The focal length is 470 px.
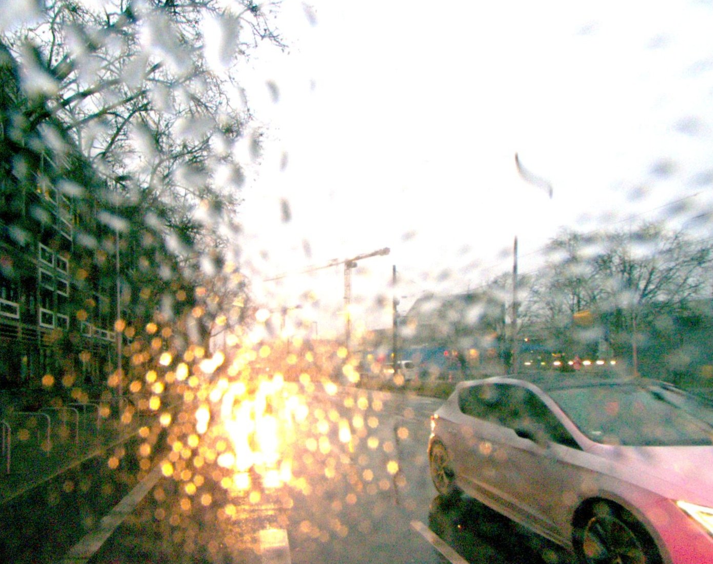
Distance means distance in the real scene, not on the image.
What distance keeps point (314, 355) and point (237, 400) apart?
168ft

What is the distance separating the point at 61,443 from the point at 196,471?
16.5ft

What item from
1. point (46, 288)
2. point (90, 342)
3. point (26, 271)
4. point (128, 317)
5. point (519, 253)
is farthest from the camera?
point (128, 317)

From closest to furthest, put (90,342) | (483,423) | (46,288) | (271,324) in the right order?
(483,423) → (46,288) → (90,342) → (271,324)

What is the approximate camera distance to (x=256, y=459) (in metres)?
8.38

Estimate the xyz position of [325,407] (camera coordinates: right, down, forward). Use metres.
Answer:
(-1.37, 5.39, 19.78)

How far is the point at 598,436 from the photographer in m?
4.75

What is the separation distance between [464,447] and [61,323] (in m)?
34.7

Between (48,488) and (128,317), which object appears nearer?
(48,488)

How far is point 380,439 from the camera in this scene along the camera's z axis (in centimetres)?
1063

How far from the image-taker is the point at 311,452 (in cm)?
903

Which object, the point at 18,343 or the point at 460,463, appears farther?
the point at 18,343

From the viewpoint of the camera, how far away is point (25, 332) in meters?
23.4

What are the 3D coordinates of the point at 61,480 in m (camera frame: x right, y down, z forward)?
(-4.79, 3.15, 6.45)

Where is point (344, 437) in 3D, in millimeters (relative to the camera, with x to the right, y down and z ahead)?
(-292, 3719, 10974)

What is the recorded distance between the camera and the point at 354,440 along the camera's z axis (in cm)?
1054

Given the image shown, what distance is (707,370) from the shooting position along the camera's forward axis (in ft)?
164

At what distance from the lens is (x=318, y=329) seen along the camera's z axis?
68.2 metres

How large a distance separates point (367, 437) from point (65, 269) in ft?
105

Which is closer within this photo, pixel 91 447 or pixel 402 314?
pixel 91 447

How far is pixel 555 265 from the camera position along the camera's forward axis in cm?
6416

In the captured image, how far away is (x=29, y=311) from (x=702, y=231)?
238 ft

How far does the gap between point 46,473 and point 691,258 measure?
7926 cm
